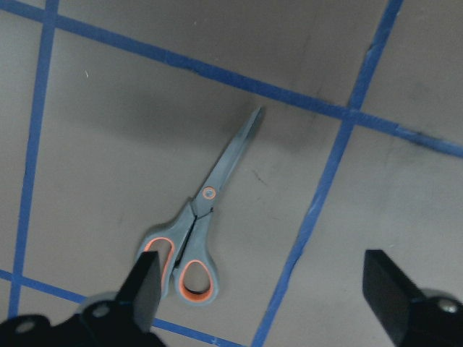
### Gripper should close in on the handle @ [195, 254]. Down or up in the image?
down

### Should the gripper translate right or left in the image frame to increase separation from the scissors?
right

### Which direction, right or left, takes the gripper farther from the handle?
right

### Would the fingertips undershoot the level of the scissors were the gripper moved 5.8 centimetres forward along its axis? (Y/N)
Y

